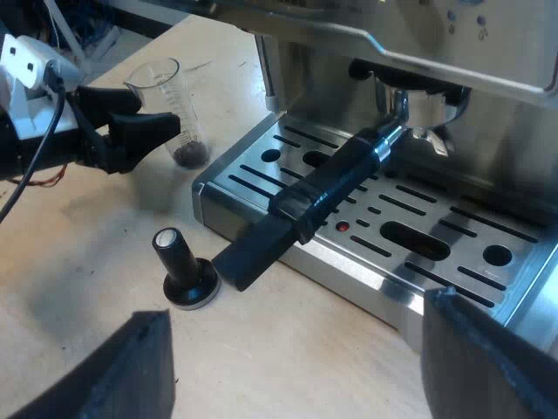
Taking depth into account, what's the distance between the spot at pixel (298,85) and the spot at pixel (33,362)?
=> 34.0 cm.
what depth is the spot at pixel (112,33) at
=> 253.6 cm.
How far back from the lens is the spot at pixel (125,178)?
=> 61.3 cm.
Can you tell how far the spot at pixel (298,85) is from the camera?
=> 49.6 cm.
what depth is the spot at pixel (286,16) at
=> 28.3 cm.
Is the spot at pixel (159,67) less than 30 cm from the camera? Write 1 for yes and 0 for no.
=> 0
